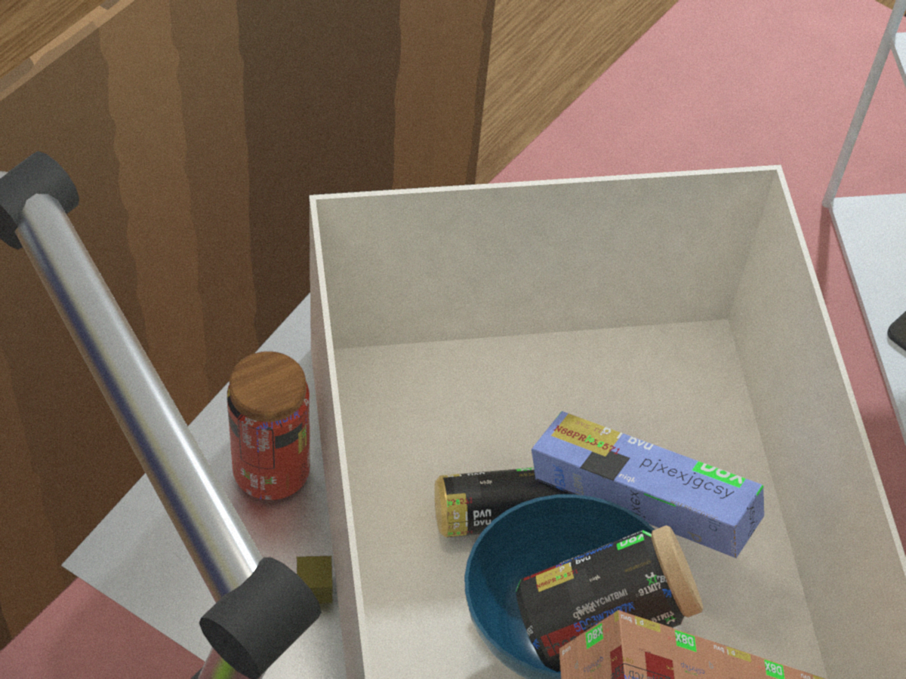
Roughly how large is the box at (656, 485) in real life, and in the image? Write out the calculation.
Real size ≈ 19.3 cm
Opposite edges: (539, 440), (757, 524)
Size in the image = sqrt((757 - 539)^2 + (524 - 440)^2) = 234 px
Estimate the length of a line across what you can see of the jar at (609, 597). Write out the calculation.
Real size ≈ 13.0 cm
Opposite edges: (526, 630), (688, 567)
Size in the image = sqrt((688 - 526)^2 + (630 - 567)^2) = 174 px
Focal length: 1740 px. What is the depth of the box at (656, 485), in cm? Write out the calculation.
Distance from the camera = focal length * real size / size in the image = 1740 * 19.3 / 234 = 143.5 cm
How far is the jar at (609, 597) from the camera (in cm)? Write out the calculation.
Distance from the camera = focal length * real size / size in the image = 1740 * 13.0 / 174 = 130.0 cm
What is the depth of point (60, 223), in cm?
129.2
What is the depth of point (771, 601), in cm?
148.2
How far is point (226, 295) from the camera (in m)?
2.179
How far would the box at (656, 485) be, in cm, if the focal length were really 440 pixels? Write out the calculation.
Distance from the camera = focal length * real size / size in the image = 440 * 19.3 / 234 = 36.3 cm
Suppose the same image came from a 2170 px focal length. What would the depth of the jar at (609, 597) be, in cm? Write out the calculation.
Distance from the camera = focal length * real size / size in the image = 2170 * 13.0 / 174 = 162.1 cm
